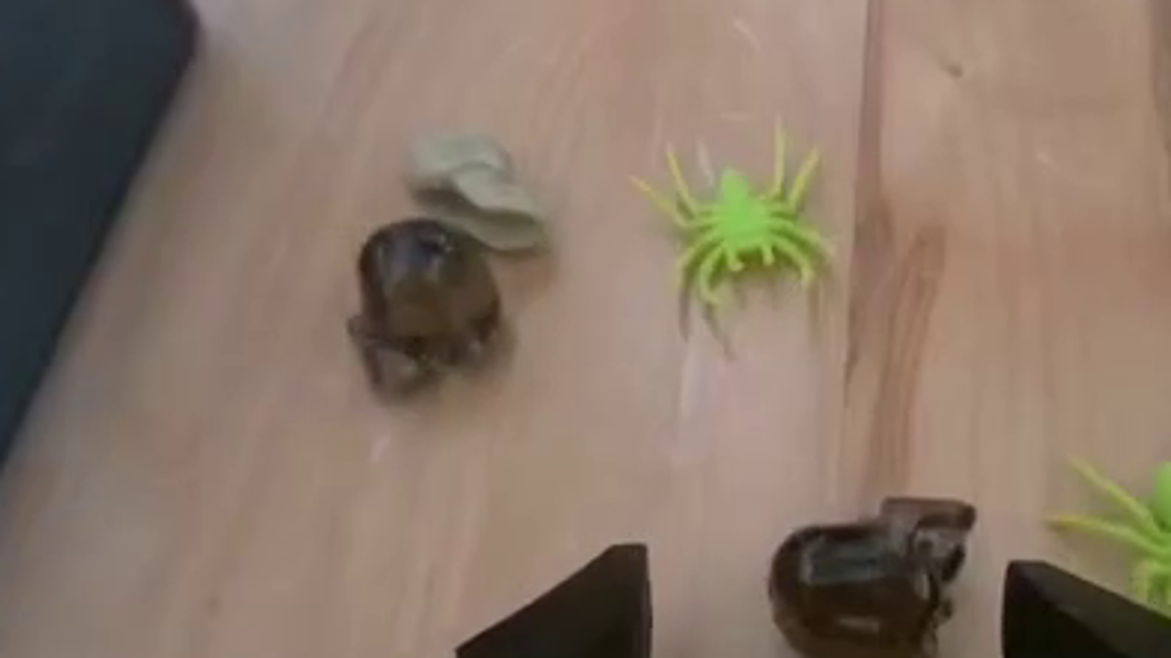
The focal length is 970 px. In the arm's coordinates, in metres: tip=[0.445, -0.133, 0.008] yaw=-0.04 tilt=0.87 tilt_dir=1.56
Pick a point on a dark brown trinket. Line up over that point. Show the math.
Dark brown trinket: pixel (871, 596)
Where the gripper would land: (821, 604)
Error right in the image ≈ 0.005 m
Error up in the image ≈ -0.002 m
Image right, in the arm's axes = (cos(yaw), sin(yaw)) = (cos(-0.04), sin(-0.04)) = (0.999, -0.040)
Image up, in the arm's axes = (-sin(yaw), cos(yaw)) = (0.040, 0.999)
Move = error right * image right + error up * image up = 0.005 * (0.999, -0.040) + (-0.002) * (0.040, 0.999) = (0.005, -0.002) m
Target = tip + move = (0.445, -0.133) + (0.005, -0.002) = (0.450, -0.135) m
Length of the move = sqrt(0.005^2 + (-0.002)^2) = 0.005 m
Lined up before the move (within 0.02 m)? 0.005 < 0.02, so yes
